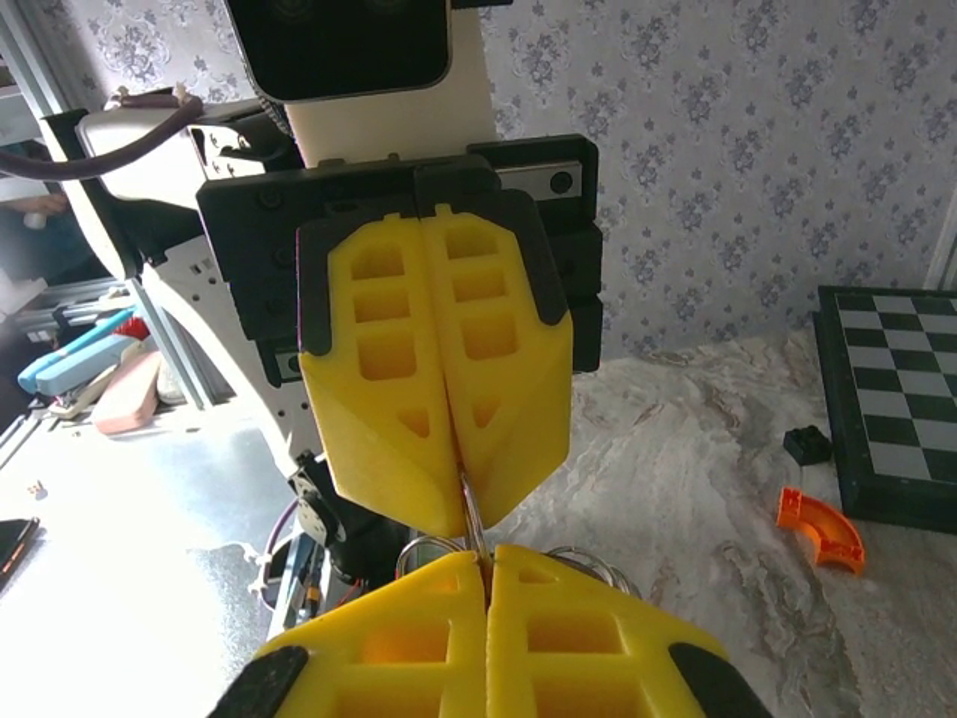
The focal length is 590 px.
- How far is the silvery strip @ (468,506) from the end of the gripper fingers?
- 12mm
